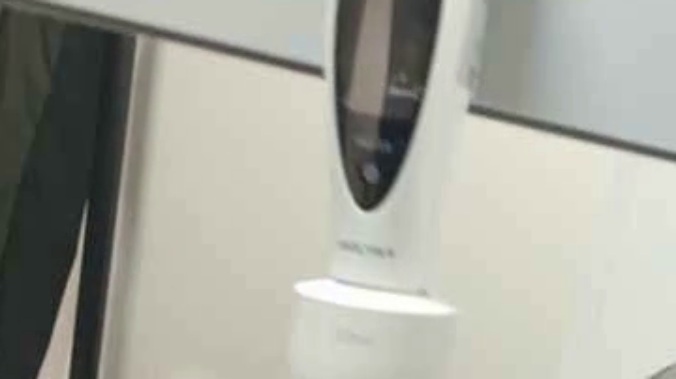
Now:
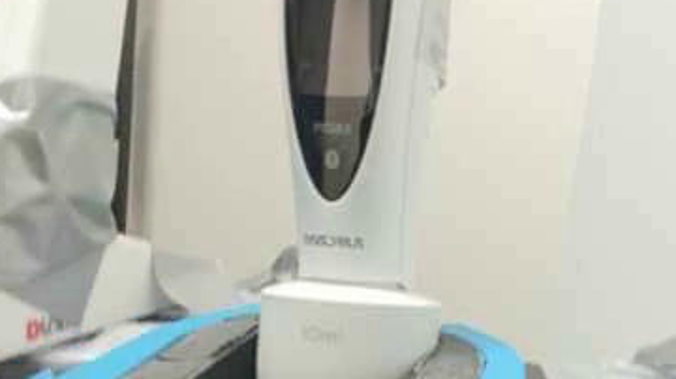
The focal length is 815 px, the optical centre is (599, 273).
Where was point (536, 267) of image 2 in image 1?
[543, 333]
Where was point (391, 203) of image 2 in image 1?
moved
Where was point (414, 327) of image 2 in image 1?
moved
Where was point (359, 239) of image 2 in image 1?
moved
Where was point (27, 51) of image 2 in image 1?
out of view
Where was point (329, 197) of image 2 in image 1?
moved
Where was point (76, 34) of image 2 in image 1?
out of view
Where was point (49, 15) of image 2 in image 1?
out of view
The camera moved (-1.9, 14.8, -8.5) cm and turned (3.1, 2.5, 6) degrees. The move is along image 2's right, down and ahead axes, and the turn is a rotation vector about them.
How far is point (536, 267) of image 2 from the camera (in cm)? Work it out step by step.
Match in image 1: (543, 333)
Lens distortion: small
With the camera's turn undone = (543, 333) rotated by (-3.1, -2.5, -6) degrees = (516, 385)
Disparity in y = 385 − 267 = 118 px
Pixels from centre = 385 − 273 = 112 px
Depth = (focal length × move down − pixels from centre × move ahead) / disparity = (815 × 14.8 − 112 × (-8.5)) / 118 = (12062 − (-952)) / 118 = 13014 / 118 = 110.3 cm
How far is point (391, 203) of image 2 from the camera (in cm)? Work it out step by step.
Match in image 1: it moved, so can't triangulate
Estimated depth ≈ 12.0 cm
